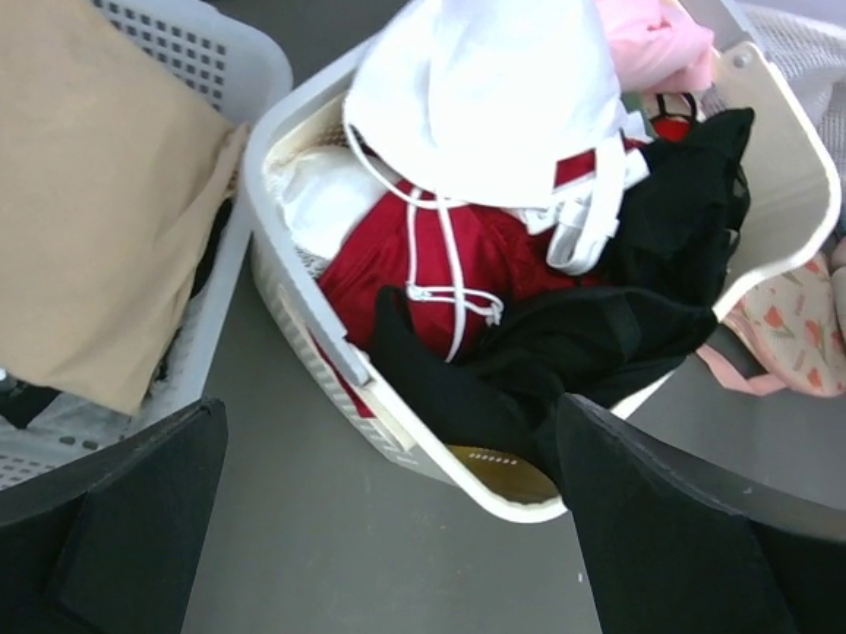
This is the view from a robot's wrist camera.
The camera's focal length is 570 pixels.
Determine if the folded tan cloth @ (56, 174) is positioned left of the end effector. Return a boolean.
true

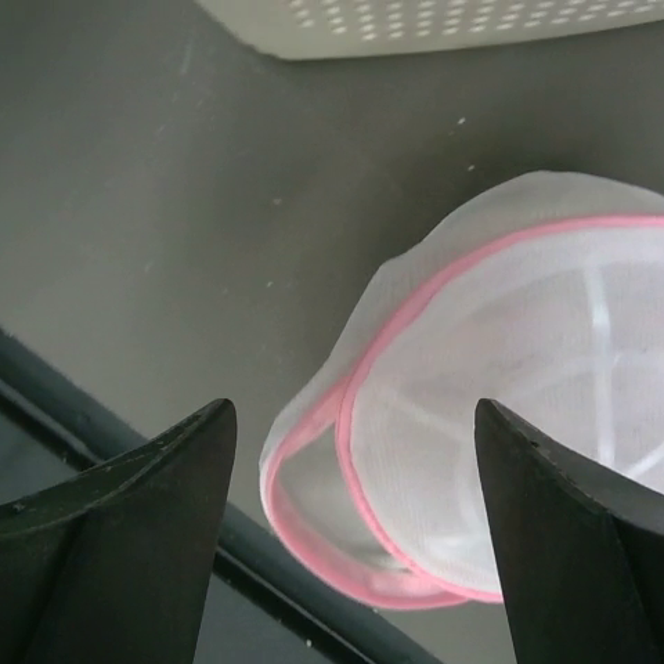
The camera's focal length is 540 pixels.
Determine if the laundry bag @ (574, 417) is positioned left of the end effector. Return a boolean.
false

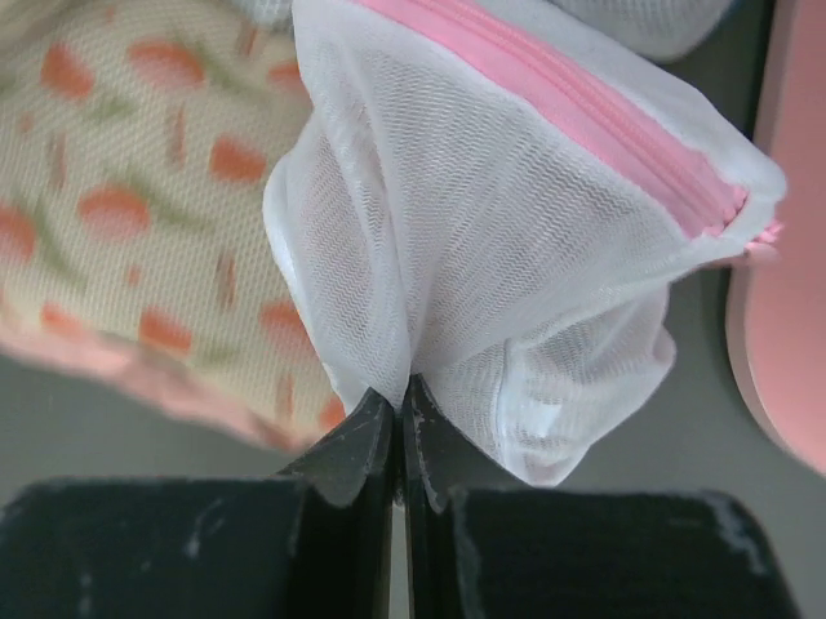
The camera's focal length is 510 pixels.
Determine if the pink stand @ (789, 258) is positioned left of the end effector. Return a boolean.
false

